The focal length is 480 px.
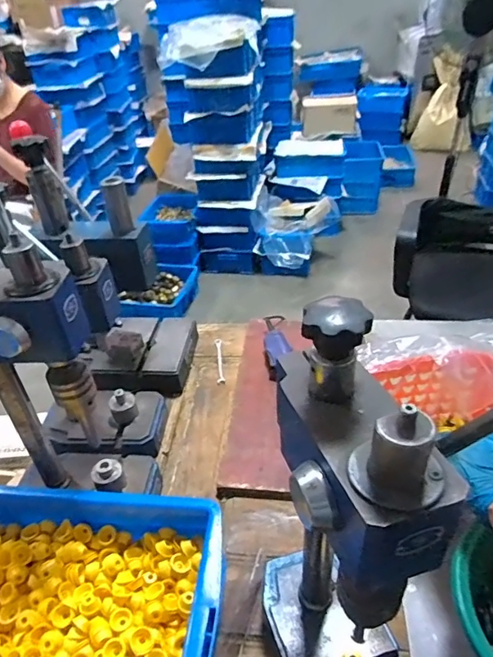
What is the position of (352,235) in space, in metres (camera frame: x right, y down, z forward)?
(0.570, -0.494, 2.719)

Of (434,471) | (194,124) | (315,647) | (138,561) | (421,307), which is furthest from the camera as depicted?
(194,124)

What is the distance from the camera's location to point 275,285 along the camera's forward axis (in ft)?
7.81

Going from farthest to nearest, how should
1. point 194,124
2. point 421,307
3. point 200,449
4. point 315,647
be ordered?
point 194,124 → point 421,307 → point 200,449 → point 315,647

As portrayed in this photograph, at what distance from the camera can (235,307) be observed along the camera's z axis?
2.40 metres

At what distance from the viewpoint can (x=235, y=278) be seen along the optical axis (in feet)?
7.82

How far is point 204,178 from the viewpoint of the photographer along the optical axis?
2181 mm

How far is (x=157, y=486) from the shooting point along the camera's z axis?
0.69 metres

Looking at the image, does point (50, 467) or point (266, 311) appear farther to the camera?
point (266, 311)

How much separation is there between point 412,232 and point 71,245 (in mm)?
1008

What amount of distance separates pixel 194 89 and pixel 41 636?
1.94 m

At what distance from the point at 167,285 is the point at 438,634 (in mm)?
1775

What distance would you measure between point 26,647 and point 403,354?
1.969ft

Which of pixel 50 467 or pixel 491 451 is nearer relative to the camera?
pixel 491 451

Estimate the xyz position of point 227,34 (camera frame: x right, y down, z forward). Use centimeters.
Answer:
(-7.5, -106.6, 189.9)

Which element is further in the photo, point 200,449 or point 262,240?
point 262,240

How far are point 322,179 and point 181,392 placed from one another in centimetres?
184.1

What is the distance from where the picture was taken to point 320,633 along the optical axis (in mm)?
493

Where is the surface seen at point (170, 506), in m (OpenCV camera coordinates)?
(-0.095, 0.223, 0.579)

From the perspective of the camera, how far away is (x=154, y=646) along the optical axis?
18.67 inches

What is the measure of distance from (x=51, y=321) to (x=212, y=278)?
189.5 centimetres

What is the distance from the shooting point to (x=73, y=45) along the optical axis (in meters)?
2.49

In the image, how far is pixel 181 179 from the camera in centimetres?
238.5
